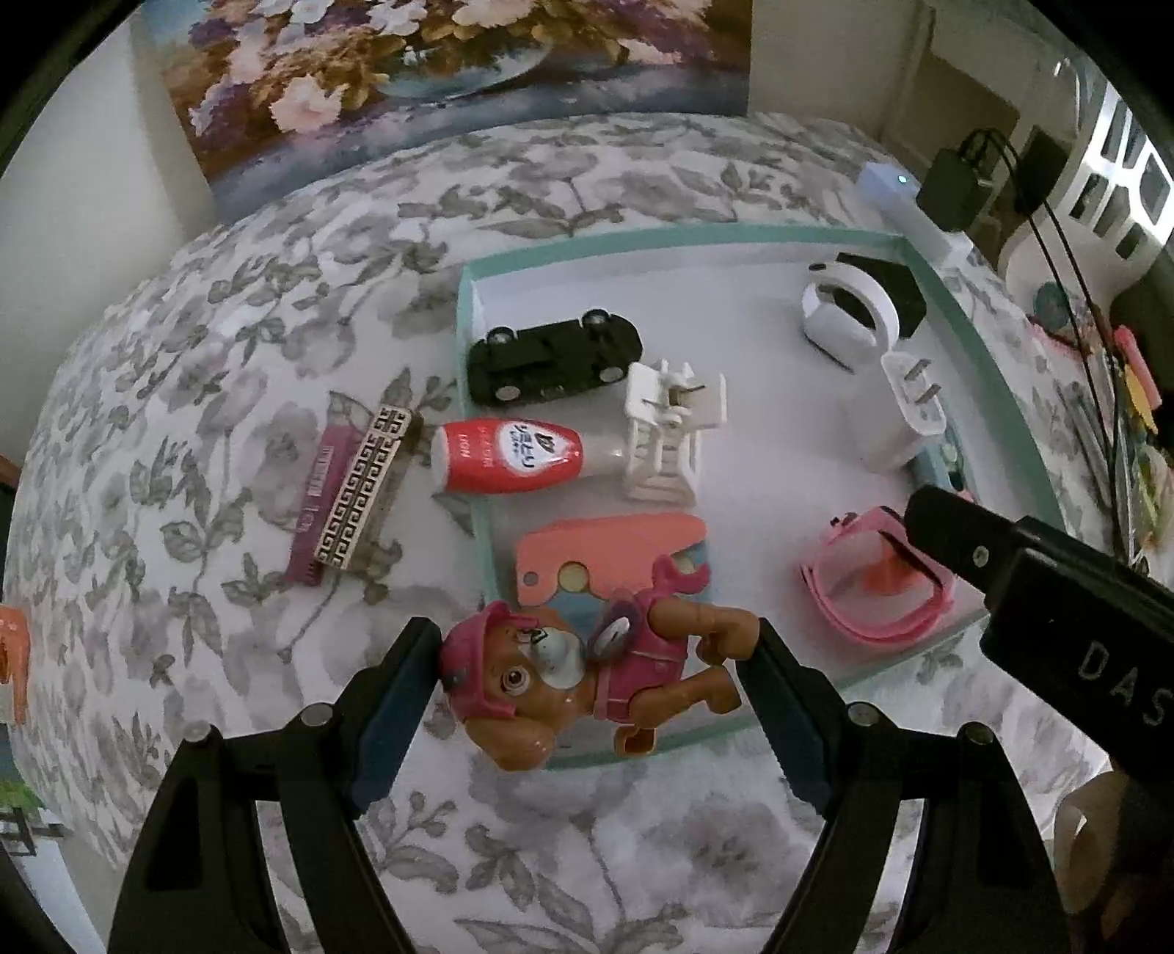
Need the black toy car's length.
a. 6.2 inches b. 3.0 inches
b
